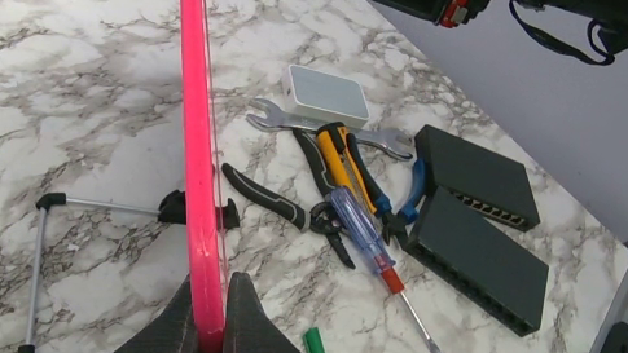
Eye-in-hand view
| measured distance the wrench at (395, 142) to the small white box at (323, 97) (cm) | 11.3 |
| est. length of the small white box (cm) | 10.6 |
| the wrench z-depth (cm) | 63.3 |
